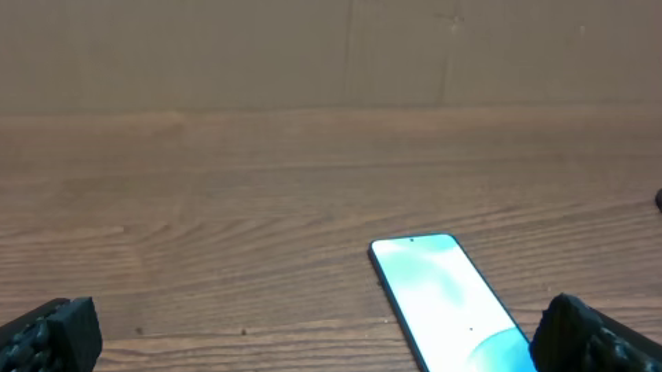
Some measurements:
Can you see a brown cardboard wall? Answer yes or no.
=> Yes
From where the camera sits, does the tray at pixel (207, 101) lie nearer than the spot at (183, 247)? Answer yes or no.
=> This photo doesn't show any tray.
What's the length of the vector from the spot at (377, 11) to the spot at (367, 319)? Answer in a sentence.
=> I'd say 41cm.
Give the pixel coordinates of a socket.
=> I can't see the socket here.
